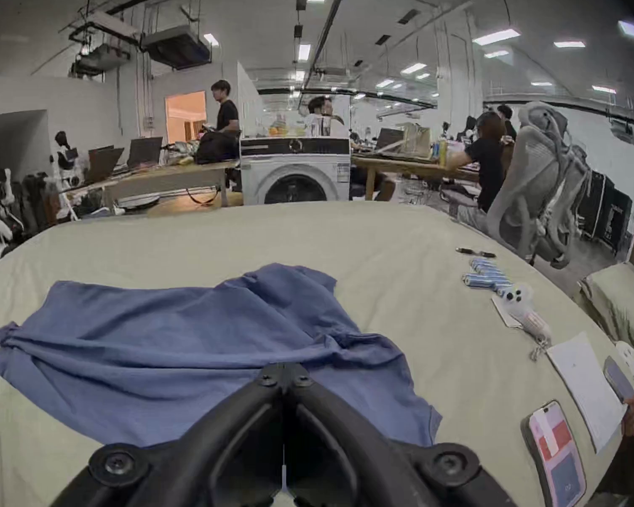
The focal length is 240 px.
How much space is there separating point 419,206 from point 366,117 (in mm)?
7390

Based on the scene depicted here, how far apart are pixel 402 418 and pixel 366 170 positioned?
4.215 feet

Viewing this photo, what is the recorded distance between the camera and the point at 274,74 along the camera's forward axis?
20.566 feet

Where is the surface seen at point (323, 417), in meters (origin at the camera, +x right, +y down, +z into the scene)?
(0.004, 0.055, 0.069)

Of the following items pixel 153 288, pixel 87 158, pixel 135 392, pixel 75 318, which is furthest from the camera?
pixel 87 158

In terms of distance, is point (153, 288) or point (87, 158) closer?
point (153, 288)

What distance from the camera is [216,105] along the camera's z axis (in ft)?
15.758

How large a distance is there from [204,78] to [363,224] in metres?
6.259

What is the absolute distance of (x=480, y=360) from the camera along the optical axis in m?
0.262

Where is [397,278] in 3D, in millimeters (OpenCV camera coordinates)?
(156, 47, 444)

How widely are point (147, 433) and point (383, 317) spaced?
1.100 feet

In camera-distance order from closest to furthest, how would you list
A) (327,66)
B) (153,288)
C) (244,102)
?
1. (153,288)
2. (244,102)
3. (327,66)

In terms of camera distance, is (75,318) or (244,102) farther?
(244,102)

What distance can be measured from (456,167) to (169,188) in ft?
5.259

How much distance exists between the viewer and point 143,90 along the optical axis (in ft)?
12.589

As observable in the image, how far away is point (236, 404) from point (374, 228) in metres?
0.678

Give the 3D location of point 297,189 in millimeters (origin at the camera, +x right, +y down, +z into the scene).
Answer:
(-102, -348, 1264)

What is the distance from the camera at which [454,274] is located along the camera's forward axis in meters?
0.463

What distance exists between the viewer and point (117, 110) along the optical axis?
3.627m

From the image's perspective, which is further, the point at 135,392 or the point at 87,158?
the point at 87,158

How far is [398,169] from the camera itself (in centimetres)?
123.4

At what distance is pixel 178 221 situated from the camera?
747mm

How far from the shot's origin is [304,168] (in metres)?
1.194
